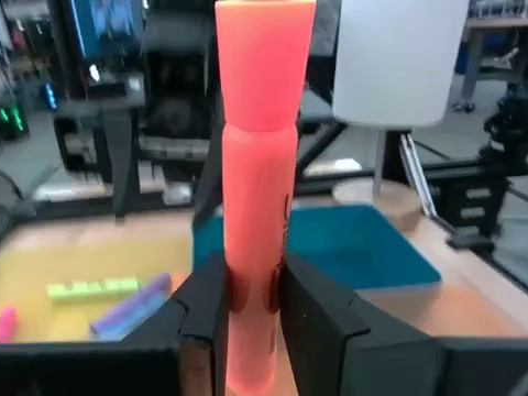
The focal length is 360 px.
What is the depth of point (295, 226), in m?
0.51
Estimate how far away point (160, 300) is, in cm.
43.0
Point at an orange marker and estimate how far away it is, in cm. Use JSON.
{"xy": [264, 26], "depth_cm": 6.2}
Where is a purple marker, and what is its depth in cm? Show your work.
Pixel: (160, 285)
Opposite edges: (91, 332), (170, 278)
Span in the image = sqrt((170 - 91)^2 + (332 - 278)^2) = 96 px
True span: about 11.8 cm
Depth = focal length * true span / span in the image = 360 * 11.8 / 96 = 44.2 cm
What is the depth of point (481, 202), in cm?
69.6
